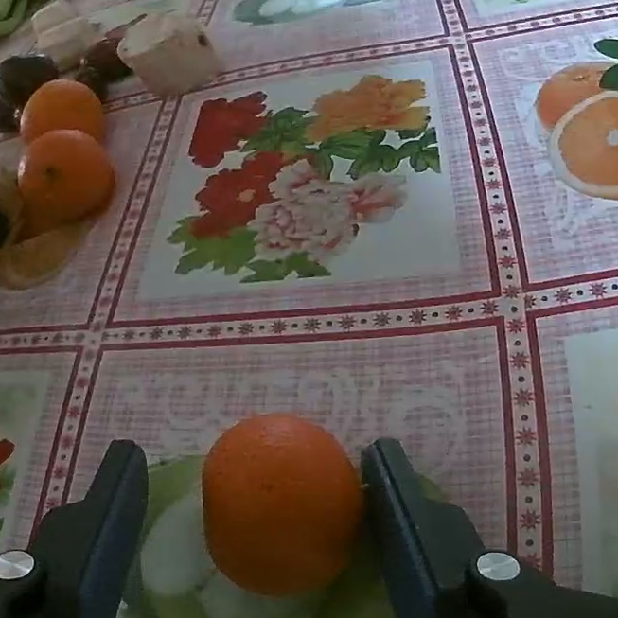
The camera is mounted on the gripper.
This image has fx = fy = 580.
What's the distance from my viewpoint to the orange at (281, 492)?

10.1 centimeters

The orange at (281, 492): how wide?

3.0 centimeters

